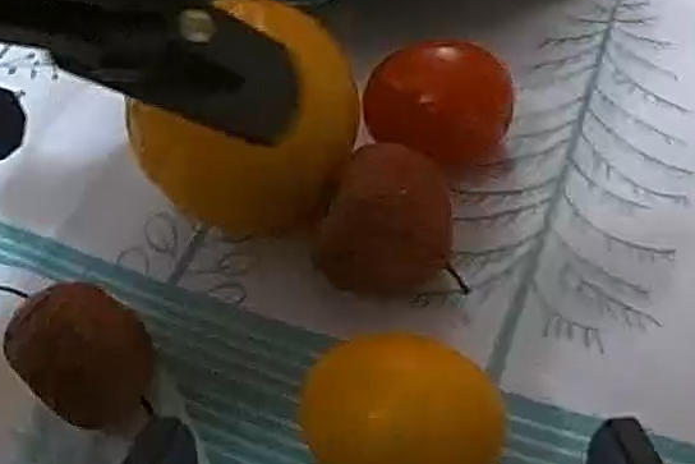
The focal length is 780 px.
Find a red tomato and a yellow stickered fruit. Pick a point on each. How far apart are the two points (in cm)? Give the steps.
Red tomato: pixel (441, 100), depth ≈ 17.9 cm
Yellow stickered fruit: pixel (399, 417), depth ≈ 12.6 cm
Difference across the image ≈ 6.1 cm
Depth difference = 17.9 - 12.6 = 5.3 cm
Distance = √(difference across the image² + depth difference²) = √(6.1² + 5.3²) = 8.1 cm
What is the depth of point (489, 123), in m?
0.180
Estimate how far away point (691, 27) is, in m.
0.223
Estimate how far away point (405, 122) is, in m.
0.181
